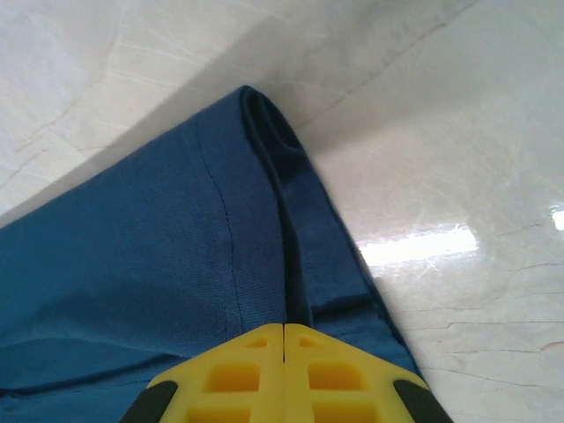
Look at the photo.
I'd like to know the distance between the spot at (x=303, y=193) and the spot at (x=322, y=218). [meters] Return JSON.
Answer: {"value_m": 0.013}
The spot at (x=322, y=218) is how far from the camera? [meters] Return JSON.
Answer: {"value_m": 0.134}
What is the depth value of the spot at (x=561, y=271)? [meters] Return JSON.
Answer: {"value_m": 0.118}
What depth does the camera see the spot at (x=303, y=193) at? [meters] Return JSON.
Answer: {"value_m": 0.130}
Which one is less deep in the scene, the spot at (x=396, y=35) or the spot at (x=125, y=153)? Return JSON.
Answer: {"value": "spot at (x=396, y=35)"}
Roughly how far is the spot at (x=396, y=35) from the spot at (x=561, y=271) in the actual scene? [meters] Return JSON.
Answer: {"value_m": 0.098}
